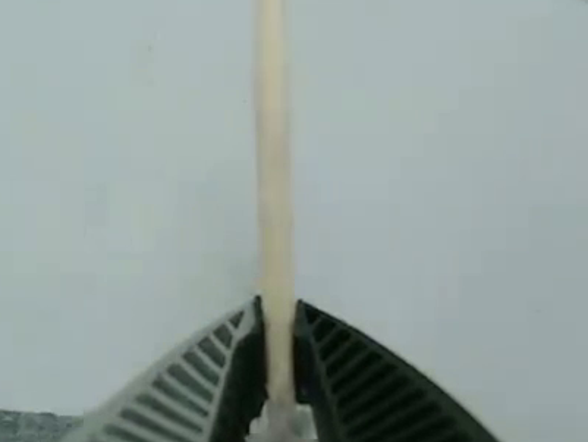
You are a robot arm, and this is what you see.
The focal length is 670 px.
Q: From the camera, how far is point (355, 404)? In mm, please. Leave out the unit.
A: 95
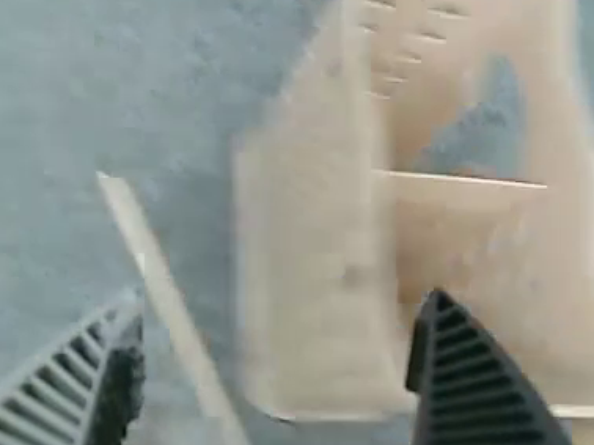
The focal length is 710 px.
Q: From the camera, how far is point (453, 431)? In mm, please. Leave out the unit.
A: 98
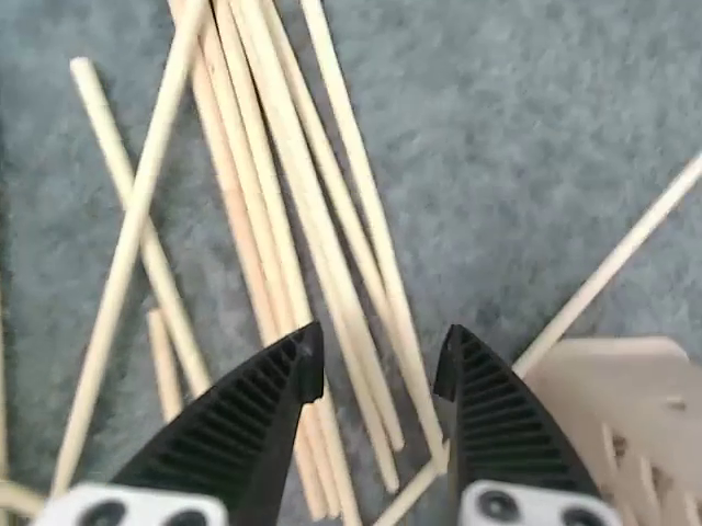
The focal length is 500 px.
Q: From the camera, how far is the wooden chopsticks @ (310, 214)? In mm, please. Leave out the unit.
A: 176
